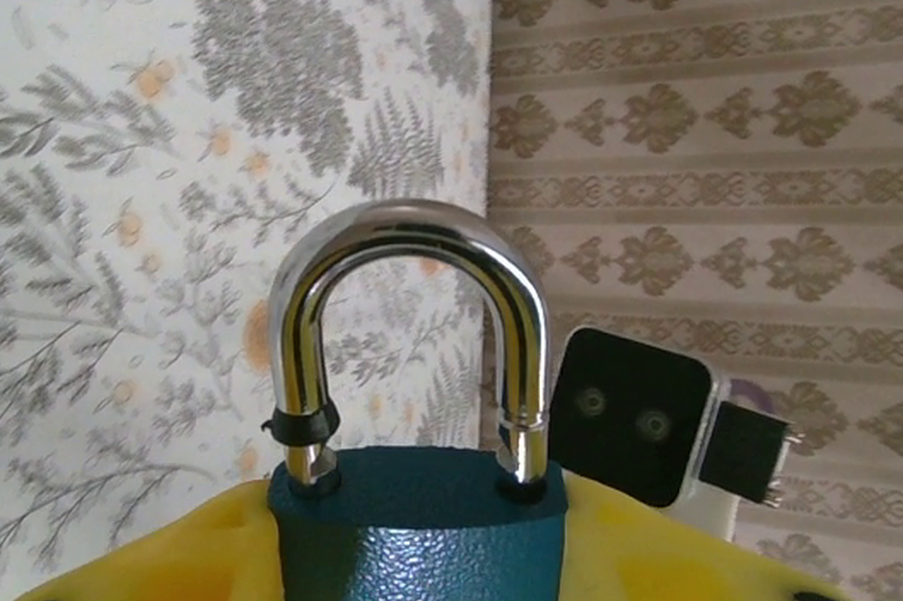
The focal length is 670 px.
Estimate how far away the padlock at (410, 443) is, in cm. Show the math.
Physical size ≈ 3.1 cm
Edge pixels: (282, 443), (545, 443)
Size in pixels = 545 - 282 = 263 px
Distance = focal length · physical size / size in pixels = 670 · 3.1 / 263 = 7.9 cm
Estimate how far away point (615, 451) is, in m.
0.182
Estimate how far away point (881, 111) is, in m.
0.576
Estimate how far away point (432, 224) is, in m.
0.072
